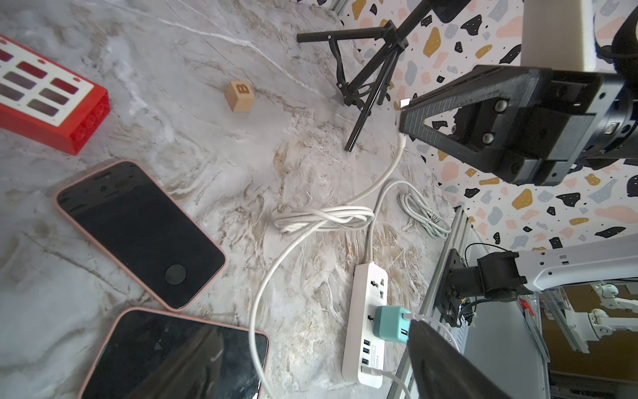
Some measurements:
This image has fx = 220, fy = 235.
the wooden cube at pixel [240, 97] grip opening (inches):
2
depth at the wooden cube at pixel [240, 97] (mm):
327
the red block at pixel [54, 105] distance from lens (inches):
8
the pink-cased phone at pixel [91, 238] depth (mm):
202
